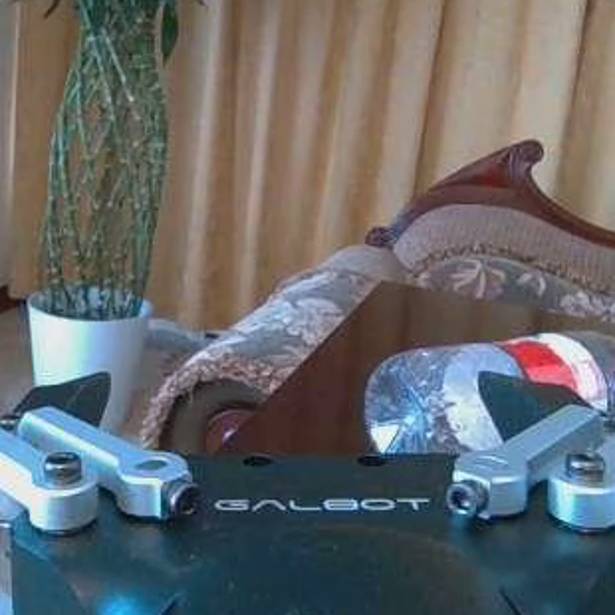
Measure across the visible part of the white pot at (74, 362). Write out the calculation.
Real size ≈ 27.6 cm
Edges: (33, 360), (140, 366)
Size in the image = √((140 - 33)² + (366 - 360)²) = 107 px
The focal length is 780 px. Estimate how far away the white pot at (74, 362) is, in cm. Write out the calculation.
Depth = focal length × real size / size in the image = 780 × 27.6 / 107 = 201.2 cm
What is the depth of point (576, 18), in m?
2.17
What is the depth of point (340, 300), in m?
1.42
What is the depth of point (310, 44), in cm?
246.5
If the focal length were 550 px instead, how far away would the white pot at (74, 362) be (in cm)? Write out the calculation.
Depth = focal length × real size / size in the image = 550 × 27.6 / 107 = 141.9 cm
